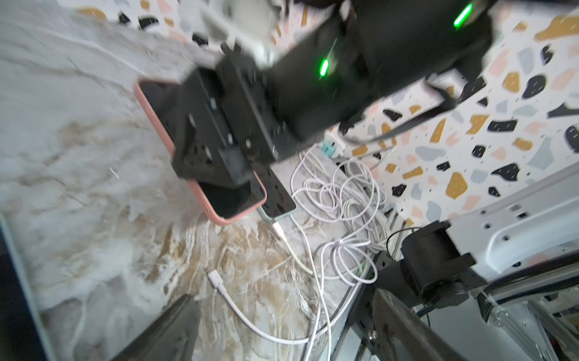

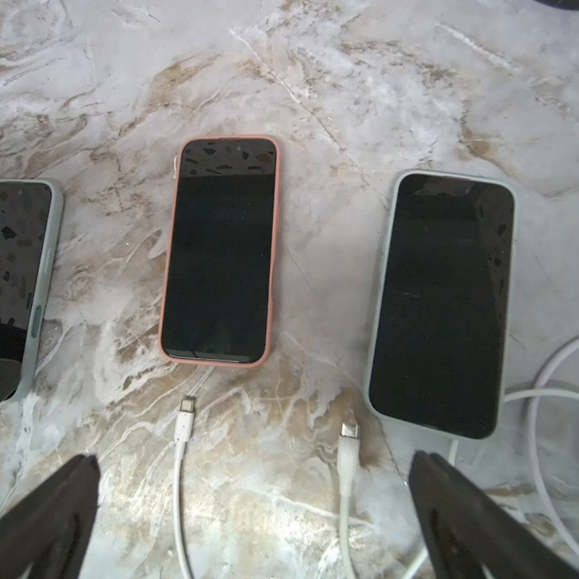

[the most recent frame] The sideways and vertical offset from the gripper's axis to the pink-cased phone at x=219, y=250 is 0.028m left and 0.006m up.
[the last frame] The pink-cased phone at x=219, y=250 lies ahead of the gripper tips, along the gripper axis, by 0.146m.
